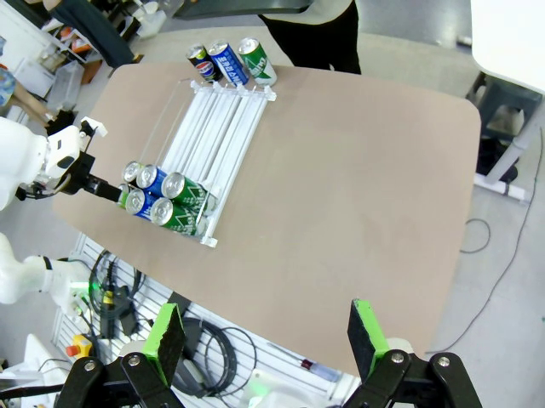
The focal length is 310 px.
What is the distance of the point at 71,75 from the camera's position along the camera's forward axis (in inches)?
98.84

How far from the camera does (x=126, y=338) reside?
822mm

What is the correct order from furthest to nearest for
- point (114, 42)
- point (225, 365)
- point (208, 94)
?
point (114, 42) → point (208, 94) → point (225, 365)

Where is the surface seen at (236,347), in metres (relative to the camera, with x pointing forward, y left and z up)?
(0.718, 0.092, -0.340)

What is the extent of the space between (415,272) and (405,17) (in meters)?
1.924

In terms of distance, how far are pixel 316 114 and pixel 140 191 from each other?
0.399 m

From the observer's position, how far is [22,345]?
83.12 inches

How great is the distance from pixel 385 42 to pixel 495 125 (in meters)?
0.846

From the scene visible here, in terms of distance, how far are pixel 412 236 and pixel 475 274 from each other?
102.9cm

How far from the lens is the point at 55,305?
2.045 m

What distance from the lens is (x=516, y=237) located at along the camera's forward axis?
118.9cm

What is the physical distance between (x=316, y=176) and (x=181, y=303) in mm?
485

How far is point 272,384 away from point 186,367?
8.70 inches

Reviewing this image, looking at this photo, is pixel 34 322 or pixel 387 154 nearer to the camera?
pixel 387 154

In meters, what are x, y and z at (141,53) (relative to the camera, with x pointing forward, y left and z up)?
(2.414, 1.206, 1.451)

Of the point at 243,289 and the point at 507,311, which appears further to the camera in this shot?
the point at 507,311

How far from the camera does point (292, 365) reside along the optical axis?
25.95 inches

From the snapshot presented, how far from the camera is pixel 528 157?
4.091ft

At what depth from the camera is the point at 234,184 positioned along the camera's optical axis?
0.667 m

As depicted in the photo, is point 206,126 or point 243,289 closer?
point 243,289

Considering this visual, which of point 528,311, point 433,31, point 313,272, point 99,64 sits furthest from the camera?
point 99,64

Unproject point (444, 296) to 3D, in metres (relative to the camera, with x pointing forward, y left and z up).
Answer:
(0.475, -0.301, -0.151)

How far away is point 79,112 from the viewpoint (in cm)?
250.0
